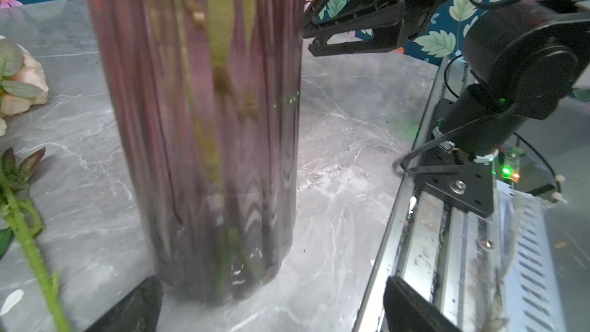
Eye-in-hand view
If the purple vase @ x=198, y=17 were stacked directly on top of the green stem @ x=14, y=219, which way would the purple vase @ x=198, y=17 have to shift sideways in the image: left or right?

Left

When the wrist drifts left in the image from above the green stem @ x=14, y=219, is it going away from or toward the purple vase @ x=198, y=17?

Away from

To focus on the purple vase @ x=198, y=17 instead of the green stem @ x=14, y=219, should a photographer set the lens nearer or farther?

Nearer

